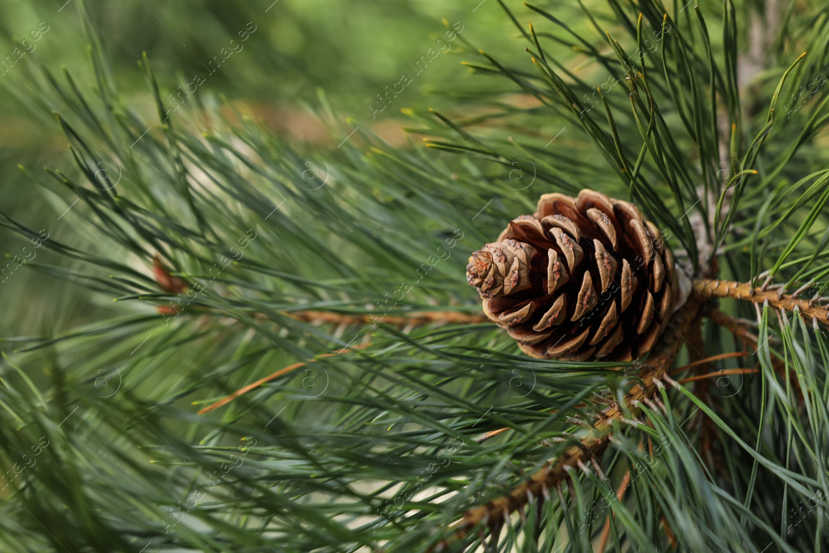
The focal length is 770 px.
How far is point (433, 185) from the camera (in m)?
0.27
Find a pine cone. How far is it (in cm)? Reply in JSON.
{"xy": [578, 279], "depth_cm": 21.3}
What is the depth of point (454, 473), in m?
0.18
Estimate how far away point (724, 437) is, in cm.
23.3
